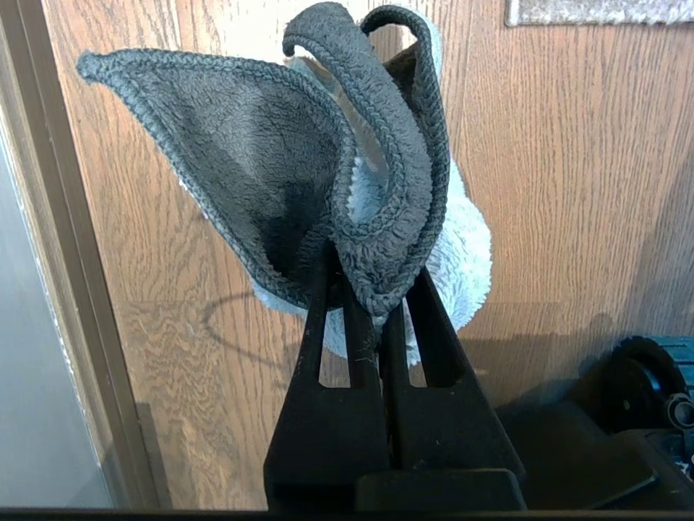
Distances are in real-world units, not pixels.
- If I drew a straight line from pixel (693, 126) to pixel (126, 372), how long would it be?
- 25.4 in.
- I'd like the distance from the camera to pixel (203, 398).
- 22.4 in.
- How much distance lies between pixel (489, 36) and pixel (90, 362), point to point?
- 19.5 in.
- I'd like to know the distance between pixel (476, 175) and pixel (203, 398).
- 16.0 in.
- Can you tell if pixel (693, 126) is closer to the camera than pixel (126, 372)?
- Yes.
